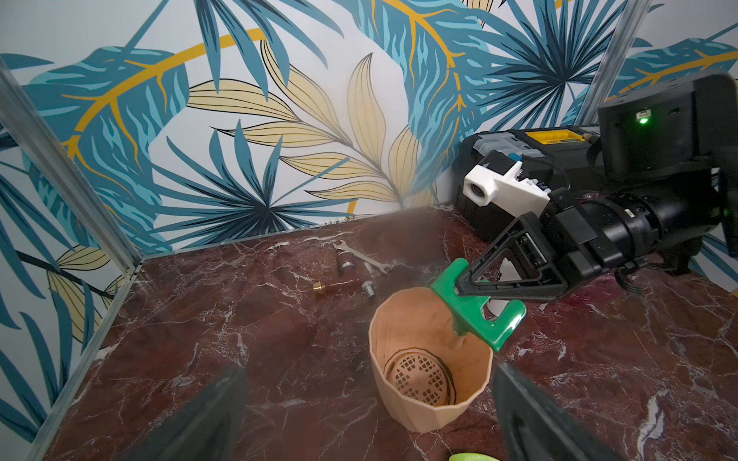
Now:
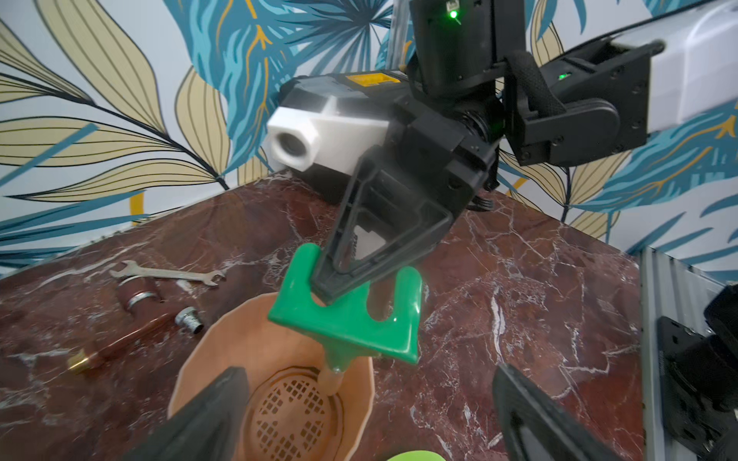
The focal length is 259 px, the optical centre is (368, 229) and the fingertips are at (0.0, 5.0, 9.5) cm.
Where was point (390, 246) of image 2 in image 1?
[511, 283]
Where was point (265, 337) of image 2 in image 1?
[416, 315]
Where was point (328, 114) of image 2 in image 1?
[507, 178]
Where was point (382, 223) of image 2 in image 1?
[518, 265]
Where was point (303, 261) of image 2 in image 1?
[456, 267]
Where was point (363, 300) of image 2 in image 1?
[481, 304]
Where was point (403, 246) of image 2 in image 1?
[519, 287]
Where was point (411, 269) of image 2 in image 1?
[520, 302]
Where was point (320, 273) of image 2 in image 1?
[463, 278]
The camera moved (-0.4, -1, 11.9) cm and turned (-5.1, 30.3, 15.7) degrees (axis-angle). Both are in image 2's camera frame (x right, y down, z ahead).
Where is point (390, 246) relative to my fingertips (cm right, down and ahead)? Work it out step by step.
Same point in image 1: (511, 283)
Lens distortion: small, but non-square pixels can throw off triangulation
Depth ≈ 14.0 cm
Right of the camera = (x − centre x) × depth ÷ focal length = (390 − 368) × 14.0 ÷ 259 = 1.2 cm
Down from the camera = (y − centre y) × depth ÷ focal length = (246 − 229) × 14.0 ÷ 259 = 0.9 cm
Offset = (right, down, depth) − fingertips = (1.2, 0.9, 14.0) − (0.0, 5.0, 9.5) = (1.2, -4.1, 4.5) cm
Between the fingers? no
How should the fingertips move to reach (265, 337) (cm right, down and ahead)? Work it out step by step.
Same point in image 1: (416, 315)
Lens distortion: small
Corrected for the turn = (416, 315) rotated by (5.1, -30.3, -15.7) degrees = (296, 294)
Shift in y = 294 − 337 = -43 px
Pixels from centre = 294 − 229 = 65 px
Depth = (focal length × move down − pixels from centre × move ahead) ÷ shift = (259 × (-1) − 65 × 11.9) ÷ (-43) = (-259 − 773.5) ÷ (-43) = -1032.5 ÷ (-43) = 24.0 cm
Right of the camera ≈ -9.6 cm
Down from the camera ≈ 9.4 cm
Offset = (right, down, depth) − fingertips = (-9.6, 9.4, 24.0) − (0.0, 5.0, 9.5) = (-9.6, 4.4, 14.5) cm
Between the fingers? no
